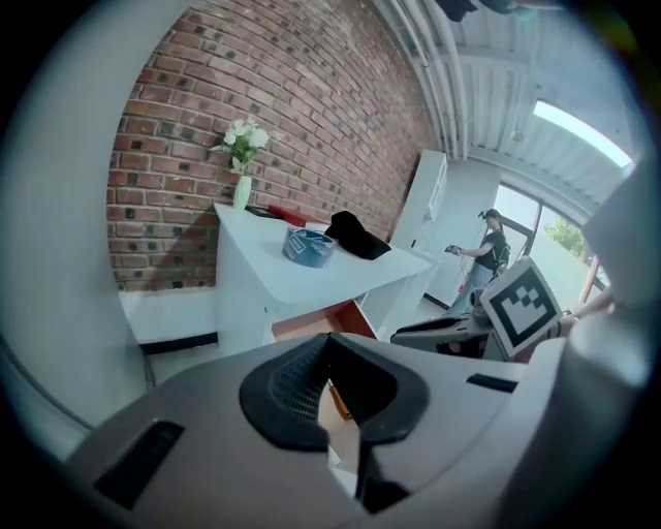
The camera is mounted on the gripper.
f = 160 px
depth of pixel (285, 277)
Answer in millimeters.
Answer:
Roughly 191 mm.
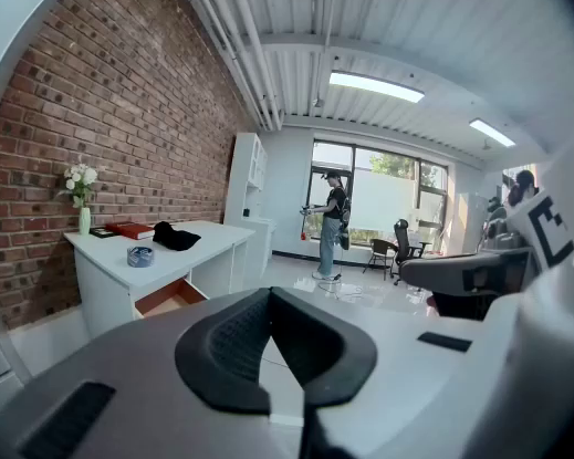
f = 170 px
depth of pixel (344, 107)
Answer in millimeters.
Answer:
Roughly 2440 mm.
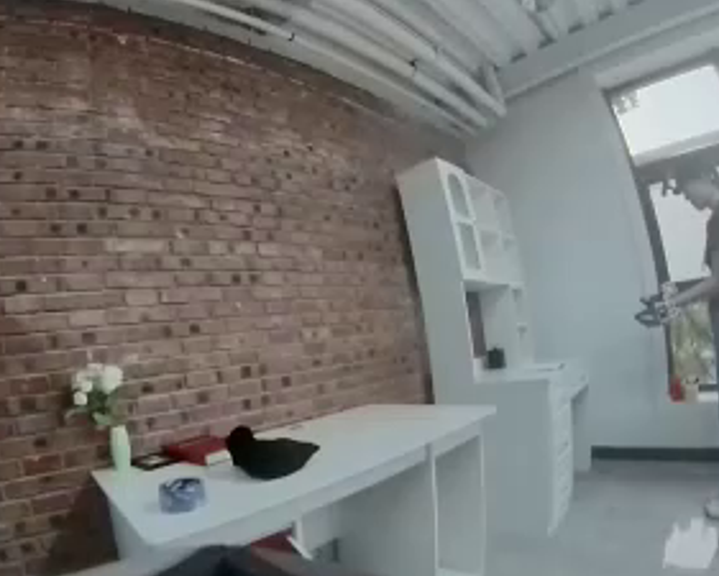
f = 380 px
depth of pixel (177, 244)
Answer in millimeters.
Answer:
Roughly 1210 mm.
